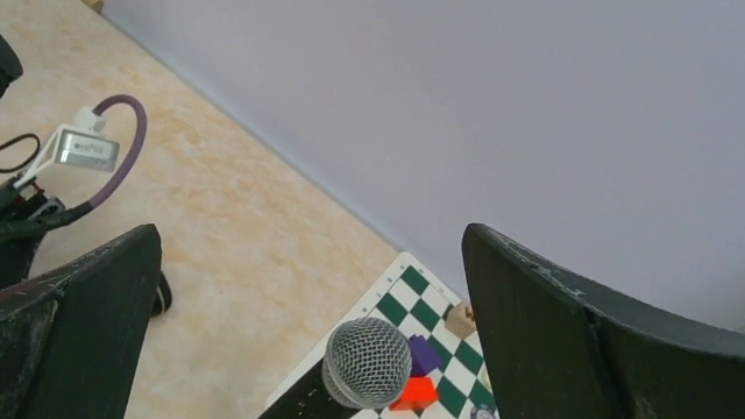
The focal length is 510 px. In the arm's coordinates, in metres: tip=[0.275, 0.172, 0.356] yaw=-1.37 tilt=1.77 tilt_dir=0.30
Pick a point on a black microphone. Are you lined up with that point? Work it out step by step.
Black microphone: at (354, 382)
Where the gripper would land if lowered vertically: below the picture
Error right in the picture ≈ 0.093 m
Error up in the picture ≈ 0.043 m
Picture right, in the arm's axes = (cos(yaw), sin(yaw)) = (cos(-1.37), sin(-1.37)) = (0.199, -0.980)
Picture up, in the arm's axes = (-sin(yaw), cos(yaw)) = (0.980, 0.199)
Move = error right · picture right + error up · picture up = 0.093 · (0.199, -0.980) + 0.043 · (0.980, 0.199) = (0.061, -0.083) m
Goal = tip + move = (0.275, 0.172) + (0.061, -0.083) = (0.336, 0.089) m
Length of the move = √(0.061² + (-0.083)²) = 0.103 m
Lined up (within 0.02 m)? 0.103 ≥ 0.02, so no
